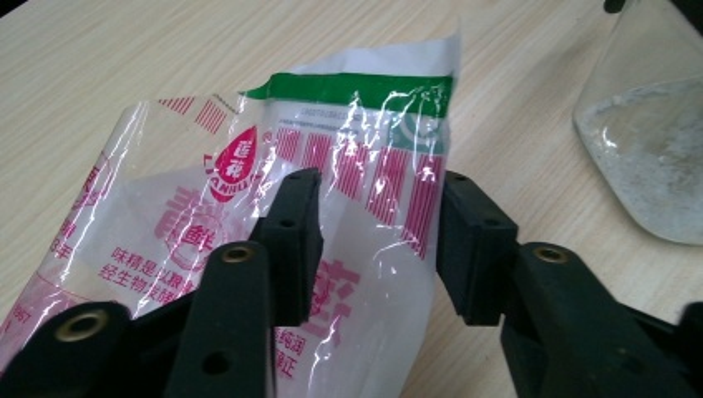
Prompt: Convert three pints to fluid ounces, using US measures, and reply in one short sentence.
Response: Three US pints equal 48 US fluid ounces.

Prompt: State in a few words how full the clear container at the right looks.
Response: Only partly filled

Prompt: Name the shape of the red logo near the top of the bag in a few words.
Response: A pointed teardrop

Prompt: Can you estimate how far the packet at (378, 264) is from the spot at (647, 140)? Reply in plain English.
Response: approx 13.1 cm

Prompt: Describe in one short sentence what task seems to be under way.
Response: A gripper seems to be grasping or handling a printed plastic bag over a table.

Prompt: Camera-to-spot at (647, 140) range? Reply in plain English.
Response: Looks like 14.6 cm.

